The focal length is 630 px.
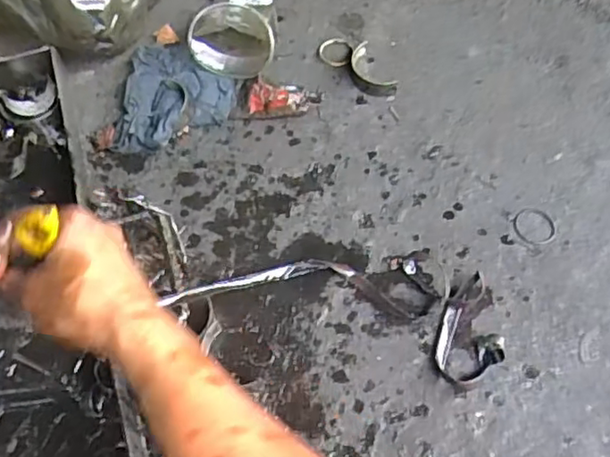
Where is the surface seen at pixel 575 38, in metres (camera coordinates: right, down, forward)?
(0.332, -0.233, 0.773)

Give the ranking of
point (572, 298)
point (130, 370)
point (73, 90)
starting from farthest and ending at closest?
1. point (73, 90)
2. point (572, 298)
3. point (130, 370)

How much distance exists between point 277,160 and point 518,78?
0.306 metres

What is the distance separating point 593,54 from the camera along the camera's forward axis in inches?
29.77

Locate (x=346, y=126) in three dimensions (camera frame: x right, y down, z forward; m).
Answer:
(0.048, -0.116, 0.715)

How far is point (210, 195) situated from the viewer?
67.6cm

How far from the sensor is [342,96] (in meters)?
0.737

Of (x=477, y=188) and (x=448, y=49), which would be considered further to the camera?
(x=448, y=49)

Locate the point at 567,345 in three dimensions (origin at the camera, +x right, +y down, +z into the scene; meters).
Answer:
(0.239, 0.107, 0.574)

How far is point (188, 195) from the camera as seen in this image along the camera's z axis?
67.7 cm

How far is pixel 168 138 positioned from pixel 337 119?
0.629ft

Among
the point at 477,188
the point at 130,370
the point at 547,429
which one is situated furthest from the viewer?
the point at 477,188

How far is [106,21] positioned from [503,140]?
45.8 centimetres

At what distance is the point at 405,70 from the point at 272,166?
20.9 centimetres

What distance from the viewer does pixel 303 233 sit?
2.115ft

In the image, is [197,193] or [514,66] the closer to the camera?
[197,193]

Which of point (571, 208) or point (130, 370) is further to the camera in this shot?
point (571, 208)

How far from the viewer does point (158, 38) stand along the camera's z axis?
0.789 m

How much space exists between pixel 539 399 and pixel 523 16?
0.493m

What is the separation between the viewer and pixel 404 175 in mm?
678

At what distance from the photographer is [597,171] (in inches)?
26.53

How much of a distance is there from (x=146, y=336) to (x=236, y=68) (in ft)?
1.564

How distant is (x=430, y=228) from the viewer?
0.643 meters
